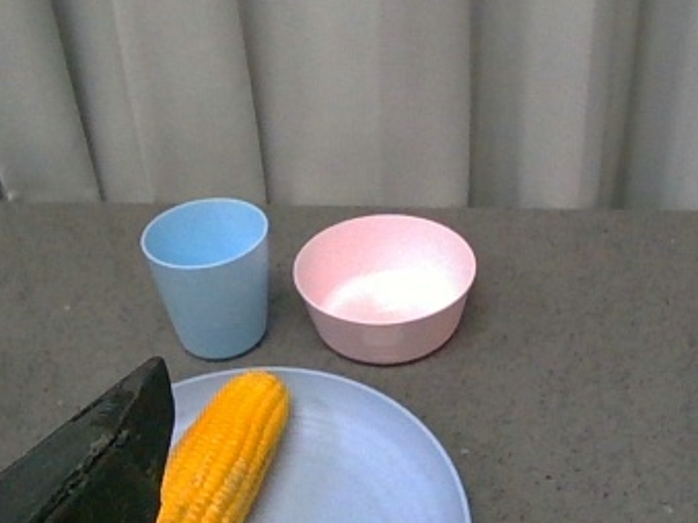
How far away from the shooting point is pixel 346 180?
68.8 centimetres

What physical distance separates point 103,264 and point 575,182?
378 mm

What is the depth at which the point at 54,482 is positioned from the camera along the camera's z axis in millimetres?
80

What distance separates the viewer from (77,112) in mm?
681

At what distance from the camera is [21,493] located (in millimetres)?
79

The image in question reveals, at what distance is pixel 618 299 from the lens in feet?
1.865

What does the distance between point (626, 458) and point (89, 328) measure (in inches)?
14.13

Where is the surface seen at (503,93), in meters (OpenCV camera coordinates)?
(0.125, -0.136, 0.648)

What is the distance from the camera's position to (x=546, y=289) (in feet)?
1.912

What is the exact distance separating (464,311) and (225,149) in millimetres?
243

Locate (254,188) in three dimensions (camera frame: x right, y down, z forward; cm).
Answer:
(-7.9, -6.2, 69.9)

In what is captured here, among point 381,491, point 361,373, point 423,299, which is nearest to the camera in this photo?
point 381,491

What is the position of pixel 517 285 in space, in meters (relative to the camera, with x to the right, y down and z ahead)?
(0.123, 0.017, 0.590)

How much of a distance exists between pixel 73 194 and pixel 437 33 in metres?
0.341

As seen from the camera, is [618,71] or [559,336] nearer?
[559,336]

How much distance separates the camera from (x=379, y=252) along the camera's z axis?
59.4cm

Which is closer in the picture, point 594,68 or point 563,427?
point 563,427

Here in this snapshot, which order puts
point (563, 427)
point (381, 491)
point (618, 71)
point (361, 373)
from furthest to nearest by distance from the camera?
point (618, 71) → point (361, 373) → point (563, 427) → point (381, 491)

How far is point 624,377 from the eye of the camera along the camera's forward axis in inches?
19.84

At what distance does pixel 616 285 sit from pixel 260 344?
25.5 centimetres

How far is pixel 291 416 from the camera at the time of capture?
1.575ft

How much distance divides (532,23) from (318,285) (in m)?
0.252

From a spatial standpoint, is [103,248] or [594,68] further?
[103,248]
